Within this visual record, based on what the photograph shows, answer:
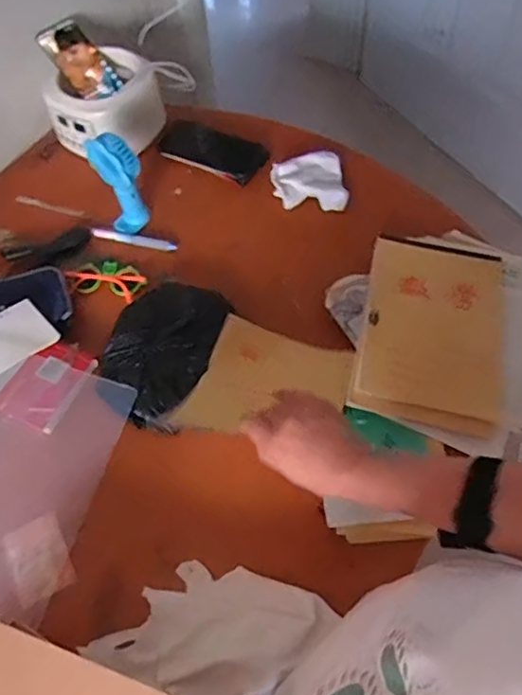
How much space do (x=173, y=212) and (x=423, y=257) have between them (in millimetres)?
380

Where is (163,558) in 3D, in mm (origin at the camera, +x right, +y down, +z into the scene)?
(-106, 228, 642)

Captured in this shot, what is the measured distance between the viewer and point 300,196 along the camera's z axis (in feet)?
2.856

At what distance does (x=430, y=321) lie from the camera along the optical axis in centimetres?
75.0

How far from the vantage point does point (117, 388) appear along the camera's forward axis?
71.8cm

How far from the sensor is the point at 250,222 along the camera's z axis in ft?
2.927

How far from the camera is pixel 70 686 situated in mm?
499

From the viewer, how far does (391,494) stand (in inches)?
19.45

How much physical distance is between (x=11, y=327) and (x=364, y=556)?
49.4 centimetres

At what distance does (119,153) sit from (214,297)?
0.224m

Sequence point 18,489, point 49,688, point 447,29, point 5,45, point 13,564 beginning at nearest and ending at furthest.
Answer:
point 49,688
point 13,564
point 18,489
point 5,45
point 447,29

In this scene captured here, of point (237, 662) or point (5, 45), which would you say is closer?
point (237, 662)

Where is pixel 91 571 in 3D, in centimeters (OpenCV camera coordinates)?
(-17.7, 23.4, 61.8)

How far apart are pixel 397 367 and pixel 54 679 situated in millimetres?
477

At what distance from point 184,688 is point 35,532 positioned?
0.773 ft

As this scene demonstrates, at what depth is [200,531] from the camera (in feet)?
2.155

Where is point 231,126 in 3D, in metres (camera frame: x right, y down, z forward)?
(-0.050, -0.373, 0.998)

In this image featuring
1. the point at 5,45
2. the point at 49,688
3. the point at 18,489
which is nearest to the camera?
the point at 49,688

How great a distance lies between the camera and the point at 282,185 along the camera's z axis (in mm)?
869

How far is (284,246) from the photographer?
89.5 centimetres

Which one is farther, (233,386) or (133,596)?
(233,386)

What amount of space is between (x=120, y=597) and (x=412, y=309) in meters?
0.477
